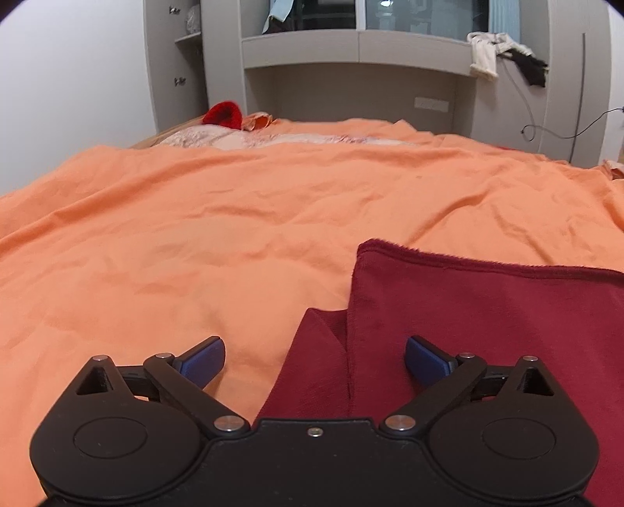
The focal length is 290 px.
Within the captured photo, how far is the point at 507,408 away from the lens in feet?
0.192

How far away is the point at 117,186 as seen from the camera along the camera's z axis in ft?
1.107

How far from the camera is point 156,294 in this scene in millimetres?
201

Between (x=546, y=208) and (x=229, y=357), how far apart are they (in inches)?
17.54

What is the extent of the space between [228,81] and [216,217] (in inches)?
65.24

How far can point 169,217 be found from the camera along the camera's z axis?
30.9cm

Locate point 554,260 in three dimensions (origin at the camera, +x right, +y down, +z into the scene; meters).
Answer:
(0.249, -0.011, 0.234)

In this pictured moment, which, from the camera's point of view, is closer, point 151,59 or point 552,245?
point 552,245

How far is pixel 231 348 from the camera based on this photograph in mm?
164

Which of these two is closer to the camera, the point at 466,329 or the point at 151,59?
the point at 466,329

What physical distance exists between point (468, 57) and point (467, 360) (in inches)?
68.83

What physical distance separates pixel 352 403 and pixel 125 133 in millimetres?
1833

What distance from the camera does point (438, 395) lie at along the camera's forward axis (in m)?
0.074

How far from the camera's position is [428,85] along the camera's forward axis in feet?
5.485

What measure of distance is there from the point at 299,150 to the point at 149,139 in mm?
680

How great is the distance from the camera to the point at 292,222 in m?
0.307

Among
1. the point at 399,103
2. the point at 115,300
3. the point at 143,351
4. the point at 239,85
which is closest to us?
the point at 143,351

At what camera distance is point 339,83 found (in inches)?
70.62

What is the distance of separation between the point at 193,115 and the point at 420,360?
2.246 meters

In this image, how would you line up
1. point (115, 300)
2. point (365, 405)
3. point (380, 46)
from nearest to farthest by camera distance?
point (365, 405)
point (115, 300)
point (380, 46)

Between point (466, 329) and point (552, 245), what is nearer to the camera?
point (466, 329)

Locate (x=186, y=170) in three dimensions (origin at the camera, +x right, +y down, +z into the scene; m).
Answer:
(-0.205, -0.156, 0.400)

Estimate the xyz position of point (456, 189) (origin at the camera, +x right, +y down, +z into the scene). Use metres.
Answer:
(0.180, -0.107, 0.343)
